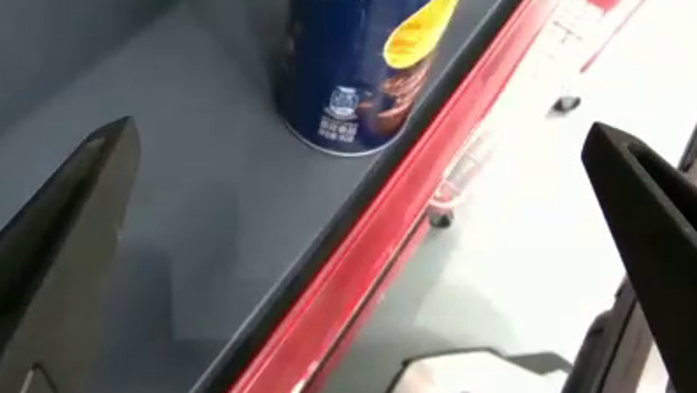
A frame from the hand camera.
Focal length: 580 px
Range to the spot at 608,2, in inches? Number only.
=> 27.6
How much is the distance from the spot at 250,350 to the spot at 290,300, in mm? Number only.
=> 25
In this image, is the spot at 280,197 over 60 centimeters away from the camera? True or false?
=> false
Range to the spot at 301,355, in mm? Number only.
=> 244
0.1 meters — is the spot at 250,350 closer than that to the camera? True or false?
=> false
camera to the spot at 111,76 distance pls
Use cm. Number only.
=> 26.7
